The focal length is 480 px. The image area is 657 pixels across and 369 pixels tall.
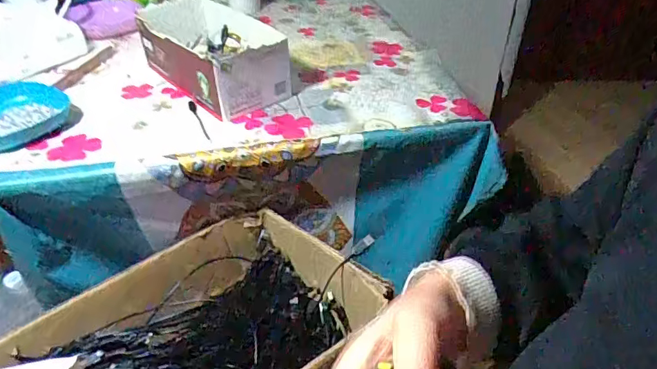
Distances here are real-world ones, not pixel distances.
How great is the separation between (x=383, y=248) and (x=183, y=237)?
329 mm

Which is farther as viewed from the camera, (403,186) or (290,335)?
(403,186)

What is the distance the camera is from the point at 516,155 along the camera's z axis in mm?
766

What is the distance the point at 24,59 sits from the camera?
2.371 ft

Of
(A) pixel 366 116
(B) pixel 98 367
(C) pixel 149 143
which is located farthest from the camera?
(A) pixel 366 116

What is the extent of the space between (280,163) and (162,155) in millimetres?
151

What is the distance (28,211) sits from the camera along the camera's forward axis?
614 mm

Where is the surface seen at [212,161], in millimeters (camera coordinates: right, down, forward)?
(-147, -30, 626)

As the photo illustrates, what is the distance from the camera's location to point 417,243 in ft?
2.773

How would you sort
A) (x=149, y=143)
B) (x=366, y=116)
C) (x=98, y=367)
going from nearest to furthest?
1. (x=98, y=367)
2. (x=149, y=143)
3. (x=366, y=116)

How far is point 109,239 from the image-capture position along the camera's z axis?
0.690m

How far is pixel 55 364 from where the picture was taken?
1.400ft

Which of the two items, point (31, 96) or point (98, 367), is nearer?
point (98, 367)

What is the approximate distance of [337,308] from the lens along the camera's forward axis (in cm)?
70.1

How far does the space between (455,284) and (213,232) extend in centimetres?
47.7

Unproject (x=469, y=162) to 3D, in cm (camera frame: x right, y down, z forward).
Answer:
(22.2, -3.4, 75.3)

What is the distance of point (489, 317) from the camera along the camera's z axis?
0.326 meters

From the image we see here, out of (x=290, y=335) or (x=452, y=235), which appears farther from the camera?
(x=452, y=235)

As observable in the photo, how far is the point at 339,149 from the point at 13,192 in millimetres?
398

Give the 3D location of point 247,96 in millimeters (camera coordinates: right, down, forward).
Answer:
(-111, -121, 674)

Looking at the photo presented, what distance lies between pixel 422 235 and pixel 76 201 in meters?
0.530

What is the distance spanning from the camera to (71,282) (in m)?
0.721

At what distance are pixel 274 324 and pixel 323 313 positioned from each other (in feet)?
0.286
